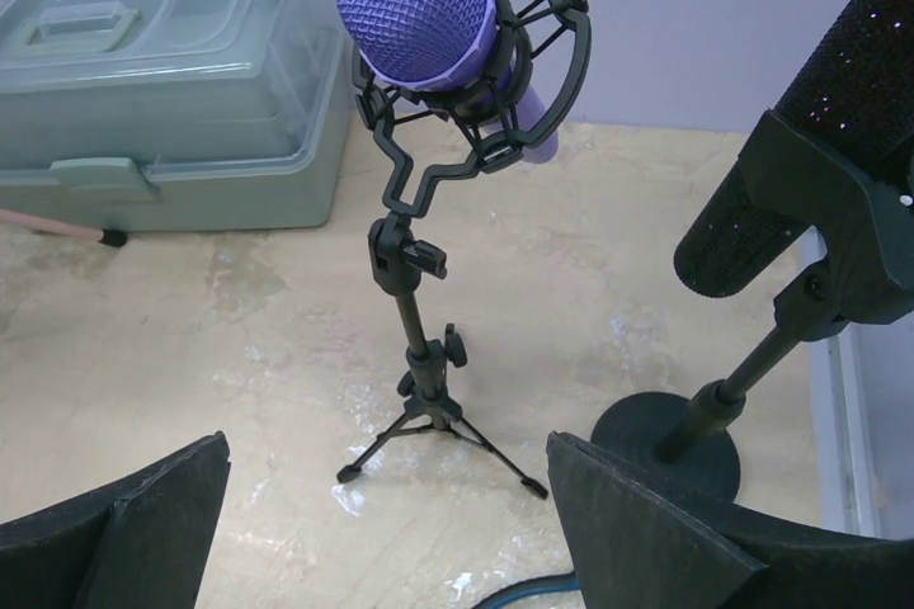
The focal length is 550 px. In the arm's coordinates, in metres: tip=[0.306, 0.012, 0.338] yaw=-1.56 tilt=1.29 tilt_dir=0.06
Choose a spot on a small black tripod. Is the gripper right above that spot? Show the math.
Small black tripod: at (406, 256)
Spot straight below the gripper: (466, 579)
Offset right in the image ≈ 0.000 m
Offset up in the image ≈ 0.097 m
Image right, in the arm's axes = (cos(yaw), sin(yaw)) = (cos(-1.56), sin(-1.56)) = (0.011, -1.000)
Image up, in the arm's axes = (-sin(yaw), cos(yaw)) = (1.000, 0.011)
Move = offset right × image right + offset up × image up = 0.000 × (0.011, -1.000) + 0.097 × (1.000, 0.011) = (0.097, 0.001) m
Target = tip + move = (0.306, 0.012) + (0.097, 0.001) = (0.403, 0.013) m
Distance to move = √(0.097² + 0.001²) = 0.097 m
Lined up (within 0.02 m)? 0.097 ≥ 0.02, so no
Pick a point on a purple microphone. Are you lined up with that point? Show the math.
Purple microphone: at (424, 38)
Spot straight below the gripper: (466, 579)
Offset right in the image ≈ 0.019 m, after correcting for the viewing angle (in raw pixels, the point is left of the landing spot)
Offset up in the image ≈ 0.124 m
Image right, in the arm's axes = (cos(yaw), sin(yaw)) = (cos(-1.56), sin(-1.56)) = (0.011, -1.000)
Image up, in the arm's axes = (-sin(yaw), cos(yaw)) = (1.000, 0.011)
Move = offset right × image right + offset up × image up = 0.019 × (0.011, -1.000) + 0.124 × (1.000, 0.011) = (0.124, -0.018) m
Target = tip + move = (0.306, 0.012) + (0.124, -0.018) = (0.430, -0.006) m
Distance to move = √(0.124² + (-0.018)²) = 0.125 m
Lined up (within 0.02 m)? 0.125 ≥ 0.02, so no
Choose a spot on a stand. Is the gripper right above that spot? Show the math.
Stand: at (660, 430)
Spot straight below the gripper: (466, 579)
Offset right in the image ≈ 0.163 m
Offset up in the image ≈ 0.099 m
Image right, in the arm's axes = (cos(yaw), sin(yaw)) = (cos(-1.56), sin(-1.56)) = (0.011, -1.000)
Image up, in the arm's axes = (-sin(yaw), cos(yaw)) = (1.000, 0.011)
Move = offset right × image right + offset up × image up = 0.163 × (0.011, -1.000) + 0.099 × (1.000, 0.011) = (0.101, -0.162) m
Target = tip + move = (0.306, 0.012) + (0.101, -0.162) = (0.407, -0.150) m
Distance to move = √(0.101² + (-0.162)²) = 0.191 m
Lined up (within 0.02 m)? 0.191 ≥ 0.02, so no
